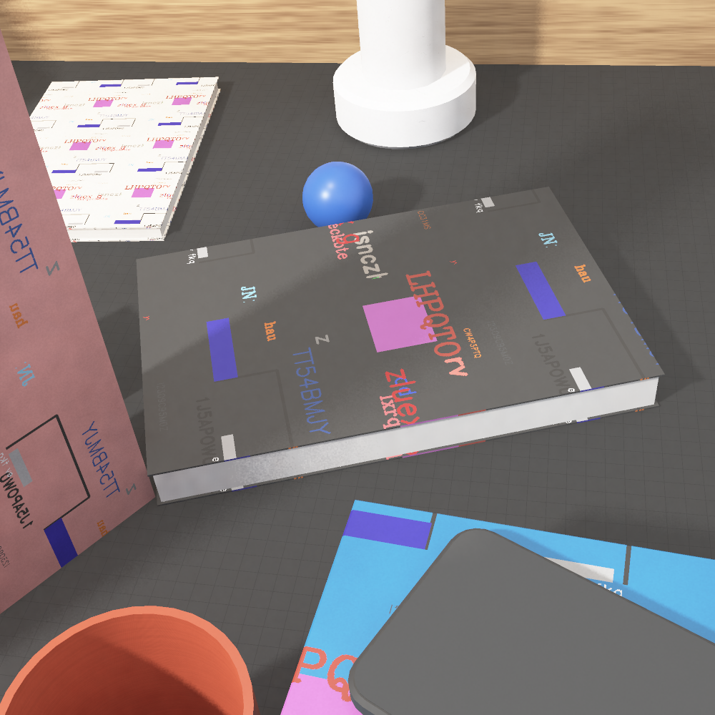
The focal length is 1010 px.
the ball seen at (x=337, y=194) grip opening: 41 mm
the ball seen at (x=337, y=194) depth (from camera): 591 mm
